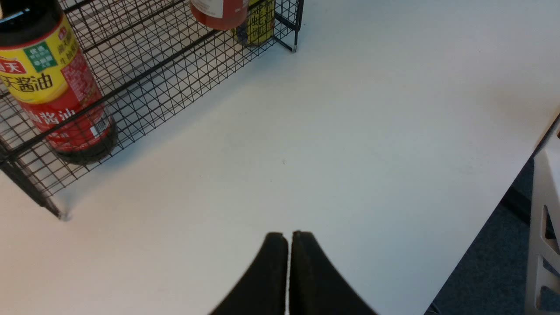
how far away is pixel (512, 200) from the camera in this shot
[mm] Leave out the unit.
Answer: 1456
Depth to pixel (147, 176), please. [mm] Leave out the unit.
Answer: 449
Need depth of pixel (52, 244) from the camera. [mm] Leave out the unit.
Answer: 400
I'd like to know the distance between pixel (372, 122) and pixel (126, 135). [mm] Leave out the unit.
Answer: 309
